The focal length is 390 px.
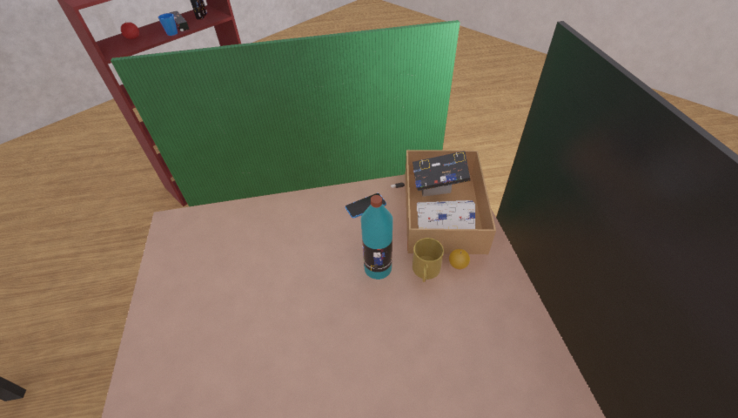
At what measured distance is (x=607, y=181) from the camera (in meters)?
1.093

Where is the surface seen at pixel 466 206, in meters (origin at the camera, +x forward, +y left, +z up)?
(1.210, -0.302, 0.007)

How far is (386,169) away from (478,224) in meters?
0.672

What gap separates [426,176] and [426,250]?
263 millimetres

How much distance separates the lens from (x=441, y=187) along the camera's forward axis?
138.8cm

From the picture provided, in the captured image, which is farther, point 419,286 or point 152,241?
point 152,241

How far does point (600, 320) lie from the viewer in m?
1.222

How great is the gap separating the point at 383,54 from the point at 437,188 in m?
0.550

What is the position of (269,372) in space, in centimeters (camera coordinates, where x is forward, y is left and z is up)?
(103.0, 26.2, -42.9)

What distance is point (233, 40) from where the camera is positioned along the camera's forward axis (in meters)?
2.355

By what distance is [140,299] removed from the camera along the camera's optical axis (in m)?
1.191

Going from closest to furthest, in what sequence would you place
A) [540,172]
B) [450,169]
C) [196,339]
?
1. [196,339]
2. [450,169]
3. [540,172]

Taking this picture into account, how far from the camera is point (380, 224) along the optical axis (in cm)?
103.6

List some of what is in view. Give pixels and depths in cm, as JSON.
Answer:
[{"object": "box", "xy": [446, 215], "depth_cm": 122.2}, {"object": "phone", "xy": [360, 205], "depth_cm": 141.6}, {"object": "mug", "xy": [429, 253], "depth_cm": 125.1}, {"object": "bottle", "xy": [377, 239], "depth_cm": 106.8}]

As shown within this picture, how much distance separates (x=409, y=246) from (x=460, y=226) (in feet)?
0.562

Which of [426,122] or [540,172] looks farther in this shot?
[426,122]

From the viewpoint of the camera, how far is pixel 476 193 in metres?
1.425

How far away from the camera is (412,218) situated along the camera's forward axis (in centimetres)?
137.5
